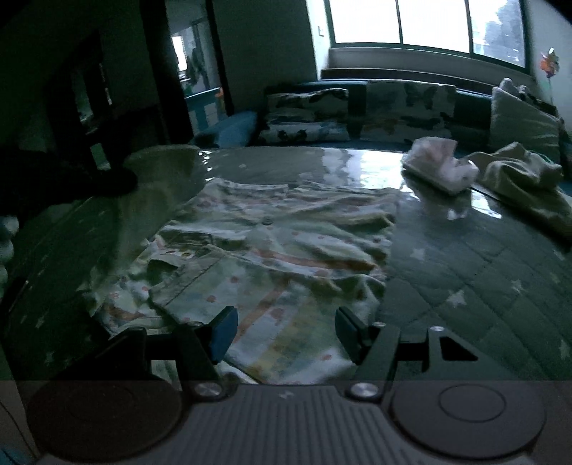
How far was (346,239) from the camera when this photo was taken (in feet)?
1.019

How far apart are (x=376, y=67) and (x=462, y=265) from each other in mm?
2396

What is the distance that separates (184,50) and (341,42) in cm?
256.9

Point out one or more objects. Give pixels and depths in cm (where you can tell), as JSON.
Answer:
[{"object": "crumpled garment", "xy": [525, 179]}, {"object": "shirt", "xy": [271, 258], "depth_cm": 30.3}, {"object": "star-quilted mat", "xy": [464, 272], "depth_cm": 24.0}]

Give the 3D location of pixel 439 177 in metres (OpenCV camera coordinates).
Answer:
(0.242, -0.109, 0.360)

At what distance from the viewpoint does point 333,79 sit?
5.575ft

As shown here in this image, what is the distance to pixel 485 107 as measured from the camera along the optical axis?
1227 millimetres

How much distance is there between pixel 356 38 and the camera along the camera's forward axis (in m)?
1.919

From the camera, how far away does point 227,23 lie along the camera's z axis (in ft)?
5.126

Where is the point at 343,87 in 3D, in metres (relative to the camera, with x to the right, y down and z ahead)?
(0.398, -1.111, 1.579)

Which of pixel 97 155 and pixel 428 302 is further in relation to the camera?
pixel 97 155

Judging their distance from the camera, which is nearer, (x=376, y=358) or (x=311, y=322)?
(x=376, y=358)

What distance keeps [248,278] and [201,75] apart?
14.462 ft

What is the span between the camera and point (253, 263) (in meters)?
0.289

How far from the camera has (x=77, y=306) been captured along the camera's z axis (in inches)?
10.94

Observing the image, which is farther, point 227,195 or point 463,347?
point 227,195

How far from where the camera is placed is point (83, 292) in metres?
0.299

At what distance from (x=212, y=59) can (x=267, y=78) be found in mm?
2544
